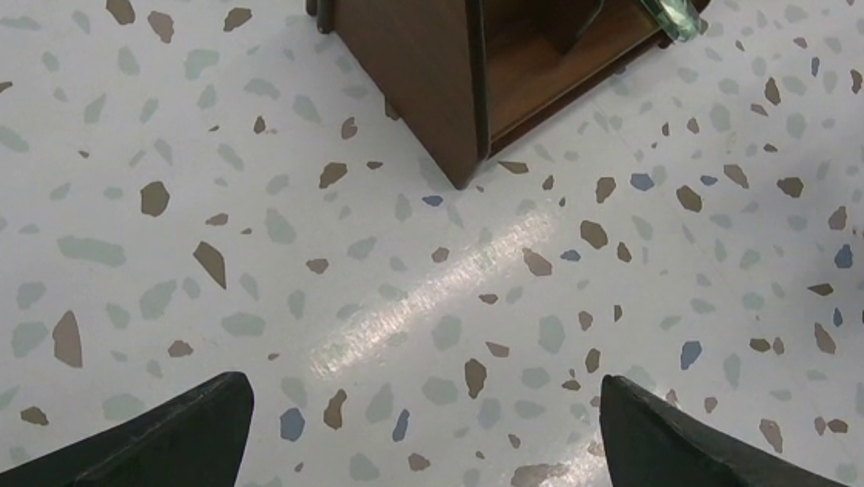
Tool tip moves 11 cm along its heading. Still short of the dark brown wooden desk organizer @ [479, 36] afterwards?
Yes
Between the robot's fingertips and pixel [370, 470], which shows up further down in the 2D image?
Pixel [370, 470] is further down in the 2D image.
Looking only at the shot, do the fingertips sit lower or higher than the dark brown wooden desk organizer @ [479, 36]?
In the shot, the fingertips appear lower than the dark brown wooden desk organizer @ [479, 36].
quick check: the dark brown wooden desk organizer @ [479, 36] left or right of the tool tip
I'd say right.
